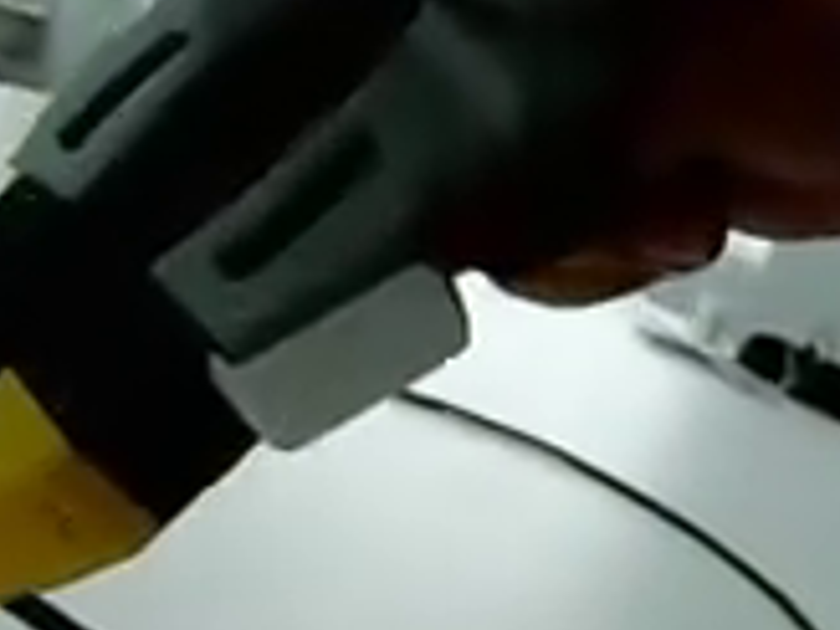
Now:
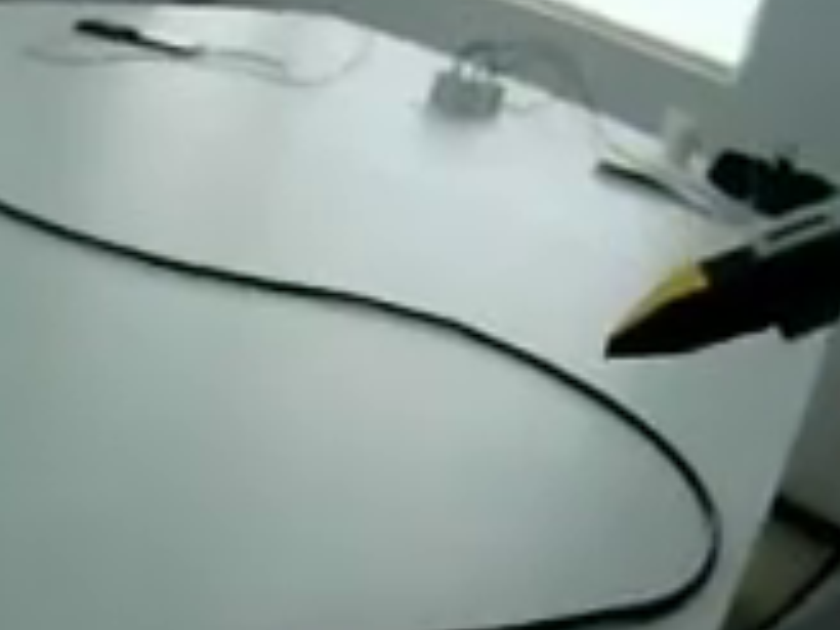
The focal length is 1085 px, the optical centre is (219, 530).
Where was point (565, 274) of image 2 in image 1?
[626, 419]
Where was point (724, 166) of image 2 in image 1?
[756, 348]
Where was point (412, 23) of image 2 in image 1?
hidden
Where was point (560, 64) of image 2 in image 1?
hidden
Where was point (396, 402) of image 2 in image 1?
[516, 513]
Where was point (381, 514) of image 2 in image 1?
[529, 620]
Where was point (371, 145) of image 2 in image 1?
hidden
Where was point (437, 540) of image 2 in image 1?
out of view
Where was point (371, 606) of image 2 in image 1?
out of view
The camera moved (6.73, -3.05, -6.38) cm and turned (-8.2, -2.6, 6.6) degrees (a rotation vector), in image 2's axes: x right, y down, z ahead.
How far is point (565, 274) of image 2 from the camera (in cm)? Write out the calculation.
Match in image 1: (626, 419)
Lens distortion: too large to triangulate
Depth ≈ 84.8 cm
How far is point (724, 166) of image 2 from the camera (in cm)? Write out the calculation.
Match in image 1: (756, 348)
Lens distortion: too large to triangulate
Depth ≈ 156.0 cm
